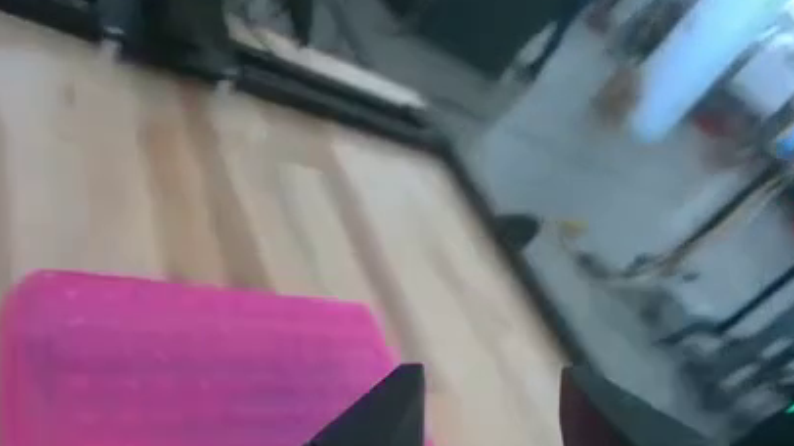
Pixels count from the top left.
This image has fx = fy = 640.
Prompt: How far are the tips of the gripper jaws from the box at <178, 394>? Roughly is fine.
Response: 0.22 metres

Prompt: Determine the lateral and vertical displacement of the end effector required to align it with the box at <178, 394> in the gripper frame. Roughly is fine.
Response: left by 0.13 metres, down by 0.09 metres

